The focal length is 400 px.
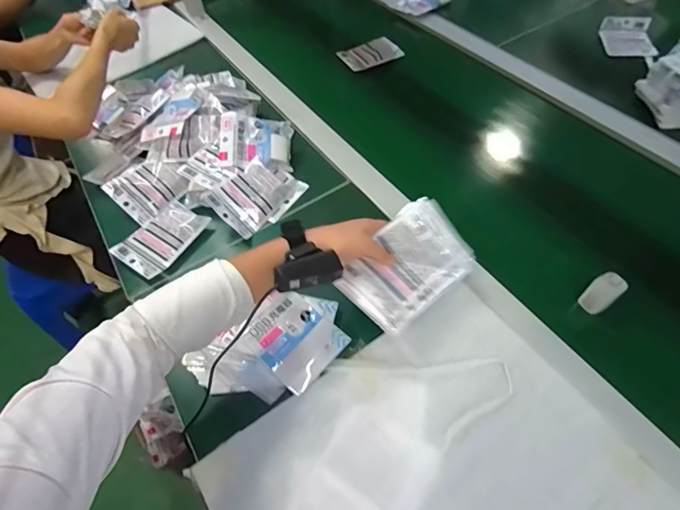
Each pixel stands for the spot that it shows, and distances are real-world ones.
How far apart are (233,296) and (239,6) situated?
110.7 cm

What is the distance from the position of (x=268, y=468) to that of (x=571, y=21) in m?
1.26

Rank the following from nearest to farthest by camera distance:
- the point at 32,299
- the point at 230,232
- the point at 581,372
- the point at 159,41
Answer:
the point at 581,372, the point at 230,232, the point at 32,299, the point at 159,41

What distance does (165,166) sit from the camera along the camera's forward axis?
2.281ft

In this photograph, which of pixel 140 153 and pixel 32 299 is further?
pixel 32 299

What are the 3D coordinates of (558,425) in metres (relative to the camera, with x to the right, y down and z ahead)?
(0.247, 0.193, 0.452)

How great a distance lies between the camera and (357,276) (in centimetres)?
49.2

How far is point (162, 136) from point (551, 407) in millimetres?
706

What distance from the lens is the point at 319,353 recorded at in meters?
0.51

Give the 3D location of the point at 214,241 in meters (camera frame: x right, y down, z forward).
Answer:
(-0.209, -0.022, 0.665)

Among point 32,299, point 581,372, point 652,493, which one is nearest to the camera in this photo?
point 652,493

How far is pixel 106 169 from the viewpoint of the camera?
715mm

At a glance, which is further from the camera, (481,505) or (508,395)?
(508,395)

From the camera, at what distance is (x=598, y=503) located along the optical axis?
0.41m

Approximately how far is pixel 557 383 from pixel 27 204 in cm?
101.2

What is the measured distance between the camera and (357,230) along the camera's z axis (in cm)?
47.4

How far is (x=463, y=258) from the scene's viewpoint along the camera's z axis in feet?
1.69

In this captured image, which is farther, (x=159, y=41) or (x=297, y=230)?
(x=159, y=41)

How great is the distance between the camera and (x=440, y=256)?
504 millimetres

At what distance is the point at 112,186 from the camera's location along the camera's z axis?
67.6 centimetres

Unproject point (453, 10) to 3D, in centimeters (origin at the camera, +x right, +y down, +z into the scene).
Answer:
(34.1, -73.1, 119.5)

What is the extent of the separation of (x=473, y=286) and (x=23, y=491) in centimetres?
53.2

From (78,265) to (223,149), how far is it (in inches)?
19.59
